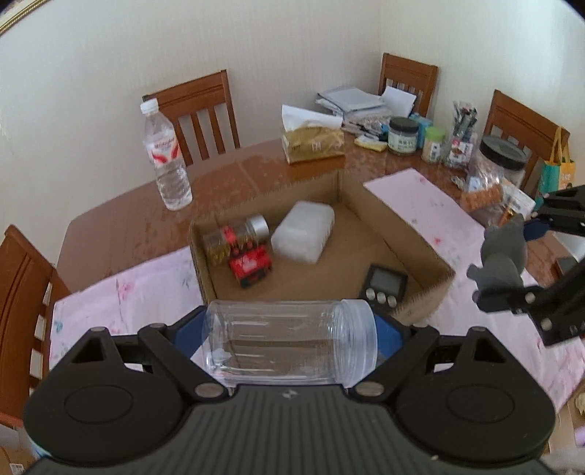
In this image, the depth of point <431, 276> is roughly 29.2 cm.
Of point <216, 308> and point <404, 334>, the one nearer the lens is point <404, 334>.
Of point <405, 113> and point <353, 344>, the lower depth value goes to point <353, 344>.
Taking depth into account, point <353, 344> and point <404, 334> are 3.1 cm apart.
Relative to the camera, point <520, 226> sits at a depth of 15.6 cm.
Along the camera's viewing axis, point <205, 388> is 6.0 cm out.
The Euclidean distance from point <431, 276> to point <405, 113> measures 121.1 cm.
